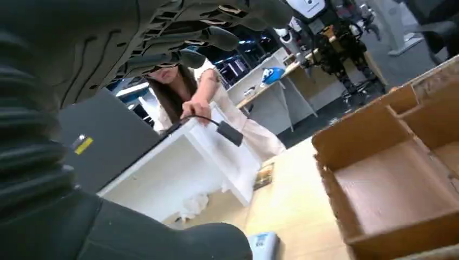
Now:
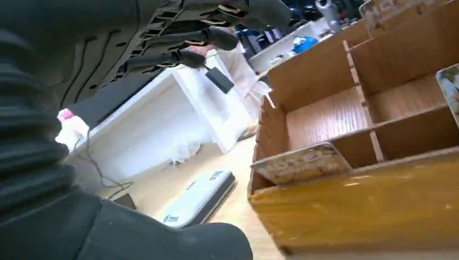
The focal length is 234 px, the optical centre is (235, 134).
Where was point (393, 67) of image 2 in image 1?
[444, 129]
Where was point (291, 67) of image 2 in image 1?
[336, 132]
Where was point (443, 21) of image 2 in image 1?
out of view
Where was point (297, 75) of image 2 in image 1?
[343, 138]
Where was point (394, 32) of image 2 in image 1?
[442, 100]
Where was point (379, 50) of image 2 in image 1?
[429, 115]
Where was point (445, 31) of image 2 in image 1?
out of view
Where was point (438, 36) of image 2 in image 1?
out of view
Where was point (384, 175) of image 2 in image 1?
out of view
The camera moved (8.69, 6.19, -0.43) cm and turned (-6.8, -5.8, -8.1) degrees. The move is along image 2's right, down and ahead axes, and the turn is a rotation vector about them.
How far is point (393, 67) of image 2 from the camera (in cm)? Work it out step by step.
Same point in image 1: (444, 129)
Lens distortion: small
Corrected for the turn = (444, 129) rotated by (6.8, 5.8, 8.1) degrees = (492, 134)
Parallax in x = 492 − 393 = 99 px
Pixels from centre = 492 − 235 = 257 px
Depth = (focal length × move right − pixels from centre × move ahead) / parallax = (234 × 8.69 − 257 × (-0.43)) / 99 = (2033.46 − (-110.51)) / 99 = 2143.97 / 99 = 21.7 cm
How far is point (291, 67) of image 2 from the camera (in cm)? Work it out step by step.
Same point in image 1: (336, 132)
Lens distortion: small
Corrected for the turn = (336, 132) rotated by (6.8, 5.8, 8.1) degrees = (367, 120)
Parallax in x = 367 − 291 = 76 px
Pixels from centre = 367 − 235 = 132 px
Depth = (focal length × move right − pixels from centre × move ahead) / parallax = (234 × 8.69 − 132 × (-0.43)) / 76 = (2033.46 − (-56.76)) / 76 = 2090.22 / 76 = 27.5 cm
